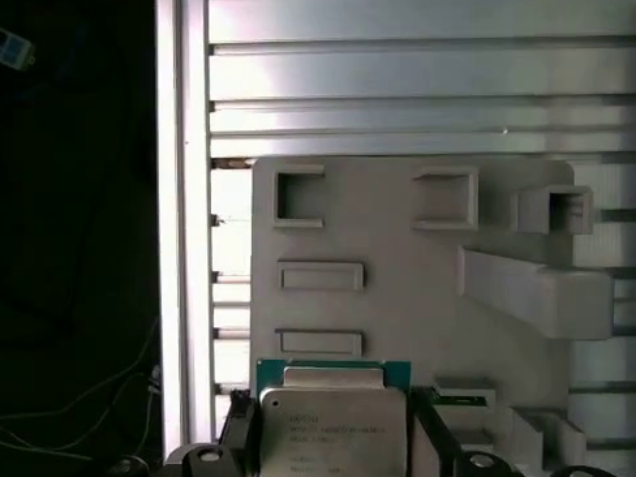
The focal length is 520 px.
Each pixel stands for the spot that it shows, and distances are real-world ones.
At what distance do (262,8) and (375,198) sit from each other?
15.4 centimetres

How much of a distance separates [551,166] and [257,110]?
20.4 centimetres

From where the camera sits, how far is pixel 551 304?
0.22 meters

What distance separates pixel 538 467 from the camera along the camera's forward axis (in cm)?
32.7

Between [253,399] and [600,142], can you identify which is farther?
[600,142]

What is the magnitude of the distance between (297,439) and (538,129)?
0.30m

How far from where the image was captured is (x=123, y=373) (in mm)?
1183

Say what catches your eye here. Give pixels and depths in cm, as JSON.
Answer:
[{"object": "cpu", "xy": [332, 441], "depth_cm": 14.9}]

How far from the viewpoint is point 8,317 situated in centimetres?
116.3

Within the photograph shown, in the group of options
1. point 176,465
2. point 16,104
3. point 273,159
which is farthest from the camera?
point 16,104

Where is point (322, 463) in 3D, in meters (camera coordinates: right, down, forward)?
(0.001, 0.064, 0.149)

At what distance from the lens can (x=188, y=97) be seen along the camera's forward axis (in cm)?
35.7

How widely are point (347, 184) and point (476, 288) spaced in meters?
0.11

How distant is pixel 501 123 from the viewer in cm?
36.1

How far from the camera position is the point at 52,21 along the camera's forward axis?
1119 mm

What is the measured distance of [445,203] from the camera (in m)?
0.35

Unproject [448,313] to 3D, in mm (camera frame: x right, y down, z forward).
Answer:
(88, 51, 359)

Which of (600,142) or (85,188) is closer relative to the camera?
(600,142)
